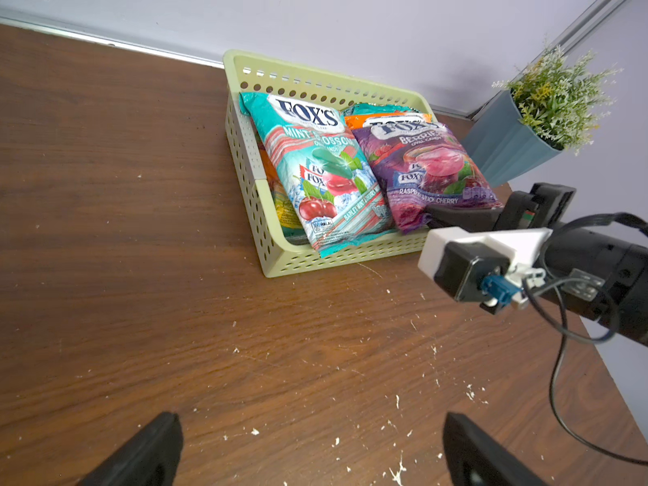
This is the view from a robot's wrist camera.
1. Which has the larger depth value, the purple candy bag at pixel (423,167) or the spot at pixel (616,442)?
The more distant is the spot at pixel (616,442).
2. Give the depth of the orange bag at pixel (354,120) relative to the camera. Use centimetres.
Roughly 34.0 centimetres from the viewpoint.
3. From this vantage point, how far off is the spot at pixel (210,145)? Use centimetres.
I'd say 33.3 centimetres.
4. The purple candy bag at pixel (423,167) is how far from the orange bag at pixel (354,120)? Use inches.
3.9 inches or so.
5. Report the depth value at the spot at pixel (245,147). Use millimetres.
Approximately 250 millimetres.
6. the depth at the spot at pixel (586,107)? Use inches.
That's 17.5 inches.
